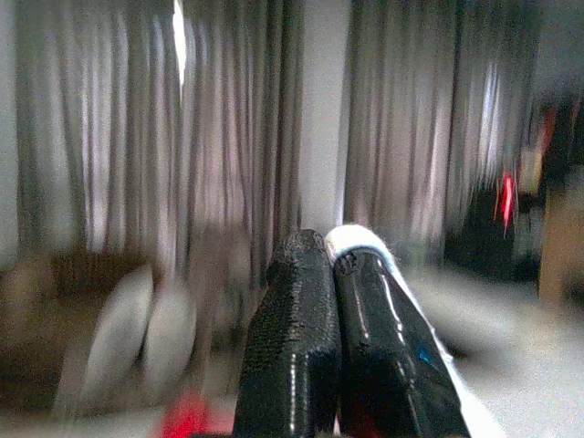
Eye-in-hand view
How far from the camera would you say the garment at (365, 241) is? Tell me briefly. Roughly 3.5 inches.
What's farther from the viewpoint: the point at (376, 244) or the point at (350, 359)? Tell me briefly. I think the point at (376, 244).
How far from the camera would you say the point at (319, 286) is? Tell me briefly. Approximately 2.8 inches.
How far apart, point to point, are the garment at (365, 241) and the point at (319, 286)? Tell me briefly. approx 0.9 inches
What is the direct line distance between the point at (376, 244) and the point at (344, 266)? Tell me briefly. ~0.5 inches
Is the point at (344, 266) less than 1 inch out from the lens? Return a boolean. False
